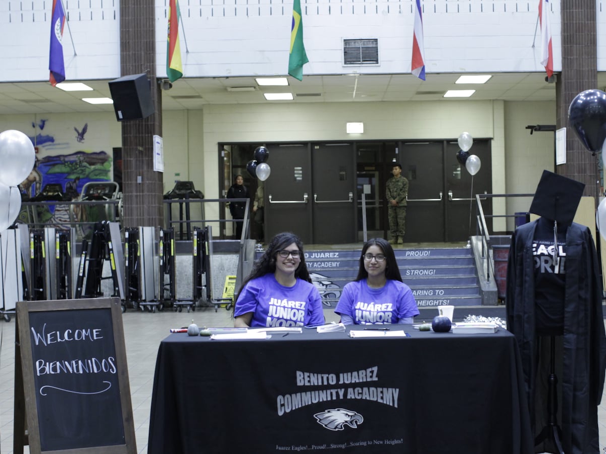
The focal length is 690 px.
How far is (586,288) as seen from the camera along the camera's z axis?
4095 mm

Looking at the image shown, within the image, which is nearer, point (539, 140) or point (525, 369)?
point (525, 369)

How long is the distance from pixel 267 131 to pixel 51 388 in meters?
12.8

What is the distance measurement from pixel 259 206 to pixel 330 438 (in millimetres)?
12766

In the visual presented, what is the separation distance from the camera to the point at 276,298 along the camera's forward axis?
179 inches

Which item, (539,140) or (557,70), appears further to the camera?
(539,140)

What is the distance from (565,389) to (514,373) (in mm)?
634

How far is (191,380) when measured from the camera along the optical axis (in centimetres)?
379

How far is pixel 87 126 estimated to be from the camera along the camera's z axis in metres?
17.1

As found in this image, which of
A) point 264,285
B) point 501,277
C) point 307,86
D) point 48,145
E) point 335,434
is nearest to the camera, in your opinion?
point 335,434

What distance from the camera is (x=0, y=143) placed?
506cm

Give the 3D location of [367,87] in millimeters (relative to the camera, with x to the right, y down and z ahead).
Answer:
(1346, -2915, 14285)

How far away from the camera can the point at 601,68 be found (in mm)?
12439

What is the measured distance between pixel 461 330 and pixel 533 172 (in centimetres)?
1341

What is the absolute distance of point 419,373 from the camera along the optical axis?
147 inches

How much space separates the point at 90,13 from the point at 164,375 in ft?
35.2

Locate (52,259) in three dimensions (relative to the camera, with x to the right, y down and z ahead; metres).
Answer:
(-4.24, 0.55, 11.91)

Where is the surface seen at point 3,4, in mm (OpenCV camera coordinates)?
(-5500, -4090, 12931)

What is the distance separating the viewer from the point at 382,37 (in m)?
12.6

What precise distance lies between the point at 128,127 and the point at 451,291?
6.59 meters

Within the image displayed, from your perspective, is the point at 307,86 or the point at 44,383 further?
the point at 307,86

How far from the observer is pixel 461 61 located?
1261 cm

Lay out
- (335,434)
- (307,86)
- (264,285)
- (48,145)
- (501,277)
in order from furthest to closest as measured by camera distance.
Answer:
(48,145) > (307,86) > (501,277) > (264,285) > (335,434)
